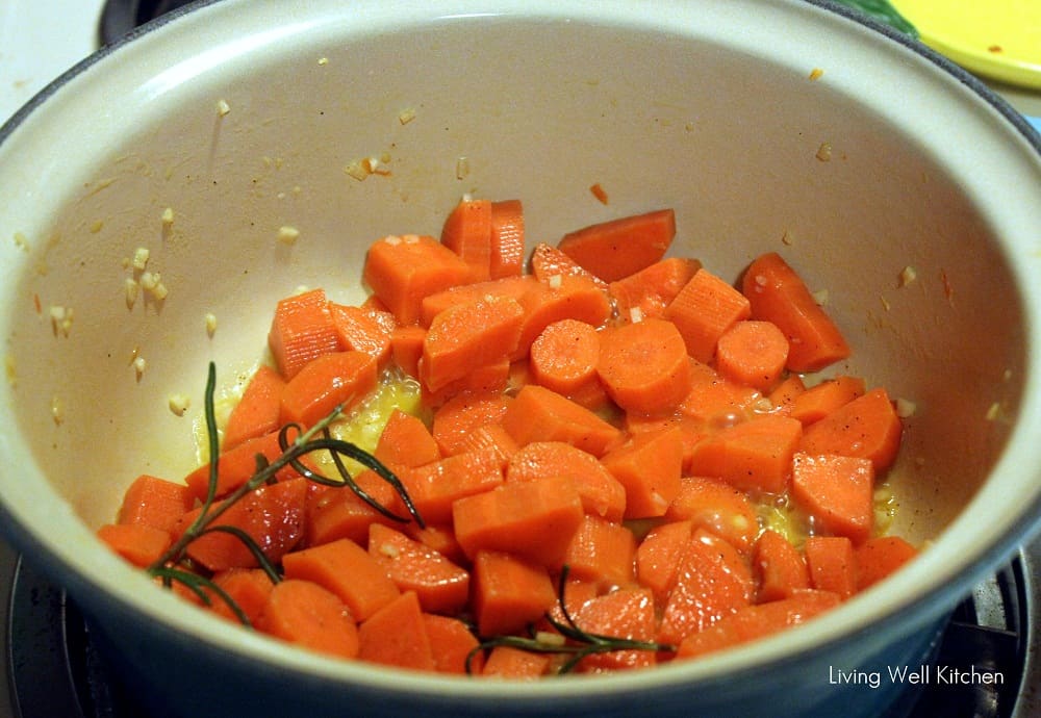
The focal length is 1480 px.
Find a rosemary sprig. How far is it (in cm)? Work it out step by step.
Location: (261, 479)
Edge pixels: (147, 570), (355, 445)
Apparent size = √((355 − 147)² + (570 − 445)²) = 243 px
True size ≈ 5.3 cm
Depth = focal length × true size ÷ apparent size = 1480 × 5.3 ÷ 243 = 32.3 cm
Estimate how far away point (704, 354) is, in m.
0.41
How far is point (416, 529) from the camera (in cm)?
34.7
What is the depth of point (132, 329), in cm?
38.0
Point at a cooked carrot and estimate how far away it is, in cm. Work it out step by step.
Location: (758, 623)
Edge pixels: (677, 652), (837, 596)
Apparent size = √((837 − 677)² + (652 − 596)²) = 170 px
True size ≈ 3.6 cm
Depth = focal length × true size ÷ apparent size = 1480 × 3.6 ÷ 170 = 31.3 cm
